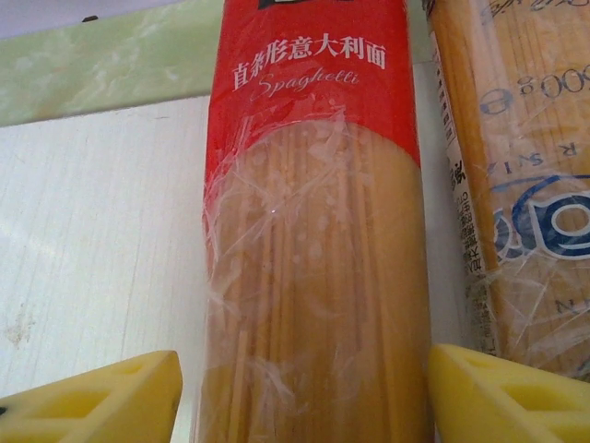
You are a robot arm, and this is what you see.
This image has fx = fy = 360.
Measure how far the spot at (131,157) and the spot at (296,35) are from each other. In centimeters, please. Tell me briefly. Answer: It comes to 9.4 centimetres.
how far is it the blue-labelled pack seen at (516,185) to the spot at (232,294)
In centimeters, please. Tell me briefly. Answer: 8.6 centimetres or so.
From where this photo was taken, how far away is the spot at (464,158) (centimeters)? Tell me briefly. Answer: Its depth is about 11.7 centimetres.
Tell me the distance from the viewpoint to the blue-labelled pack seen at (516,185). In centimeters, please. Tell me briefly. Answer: That's 10.1 centimetres.
